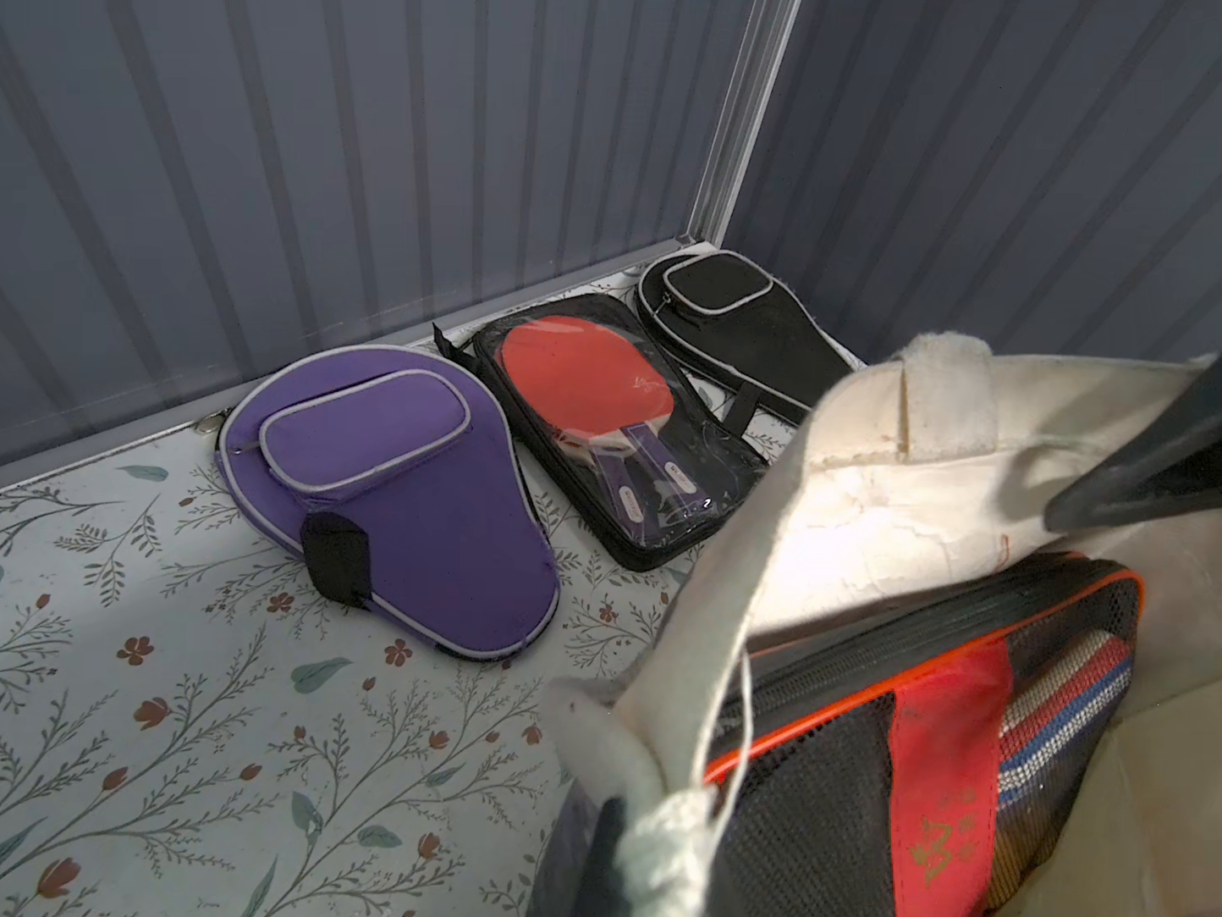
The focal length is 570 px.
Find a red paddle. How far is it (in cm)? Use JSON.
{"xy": [578, 372], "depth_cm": 51.4}
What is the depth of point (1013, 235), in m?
0.58
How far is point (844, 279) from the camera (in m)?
0.72
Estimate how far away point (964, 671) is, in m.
0.19
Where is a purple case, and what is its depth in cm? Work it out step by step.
Location: (364, 453)
Opposite edges: (283, 369), (542, 630)
Apparent span = √((542 - 283)² + (630 - 369)²) = 368 px
Physical span ≈ 28.0 cm
Distance = focal length · physical span / apparent span = 570 · 28.0 / 368 = 43.4 cm
